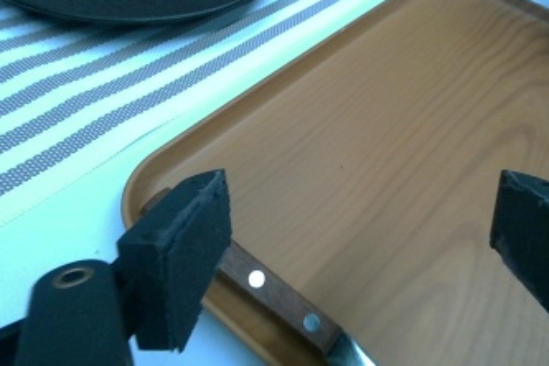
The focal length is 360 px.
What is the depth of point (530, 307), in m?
0.164
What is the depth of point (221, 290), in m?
0.147
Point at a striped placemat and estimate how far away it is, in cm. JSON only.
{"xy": [88, 84], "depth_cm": 20.5}
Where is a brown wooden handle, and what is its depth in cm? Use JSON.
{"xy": [304, 317], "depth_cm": 13.5}
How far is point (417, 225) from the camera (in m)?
0.181
